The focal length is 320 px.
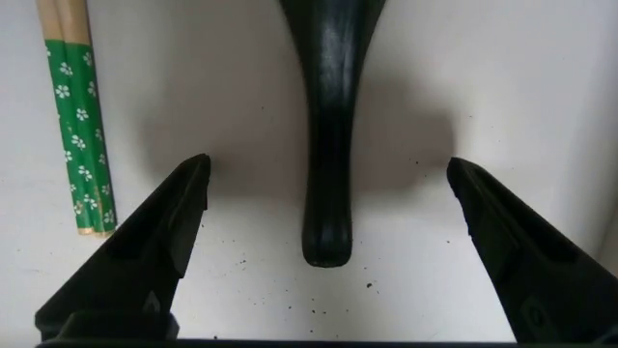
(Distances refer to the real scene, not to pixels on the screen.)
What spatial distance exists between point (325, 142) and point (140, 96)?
7.8cm

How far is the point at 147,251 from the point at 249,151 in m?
0.07

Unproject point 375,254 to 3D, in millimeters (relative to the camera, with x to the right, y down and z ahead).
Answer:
(32, 38, 148)

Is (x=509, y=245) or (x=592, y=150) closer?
(x=509, y=245)

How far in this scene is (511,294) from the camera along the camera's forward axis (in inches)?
3.45

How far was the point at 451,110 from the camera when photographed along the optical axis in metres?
0.13

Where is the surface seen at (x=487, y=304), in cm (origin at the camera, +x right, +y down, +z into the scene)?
(9.1, 6.6, 15.8)

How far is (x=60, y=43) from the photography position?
116 mm

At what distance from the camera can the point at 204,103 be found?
0.13 meters

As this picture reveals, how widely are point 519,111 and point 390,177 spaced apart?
61mm

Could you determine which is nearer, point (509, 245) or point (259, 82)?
point (509, 245)

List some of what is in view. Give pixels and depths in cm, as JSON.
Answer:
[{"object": "black utensil", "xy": [326, 115], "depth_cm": 12.2}]

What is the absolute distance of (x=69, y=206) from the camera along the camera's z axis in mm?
136

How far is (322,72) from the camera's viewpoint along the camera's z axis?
117 mm

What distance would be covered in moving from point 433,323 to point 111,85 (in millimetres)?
184

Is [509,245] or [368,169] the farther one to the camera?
[368,169]

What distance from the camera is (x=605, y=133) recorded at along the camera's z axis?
0.14 meters

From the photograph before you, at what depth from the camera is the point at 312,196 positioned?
133 millimetres
